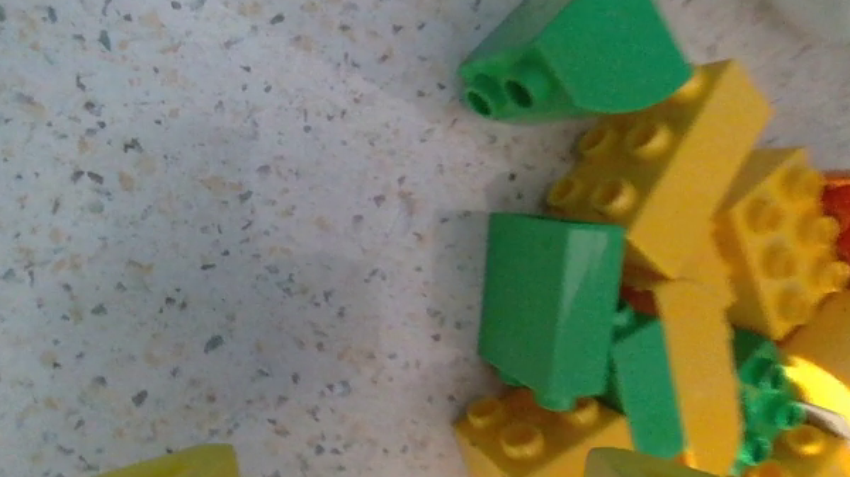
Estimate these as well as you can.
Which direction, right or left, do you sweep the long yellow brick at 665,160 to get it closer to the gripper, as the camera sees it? left
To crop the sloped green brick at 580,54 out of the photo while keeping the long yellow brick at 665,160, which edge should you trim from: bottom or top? top
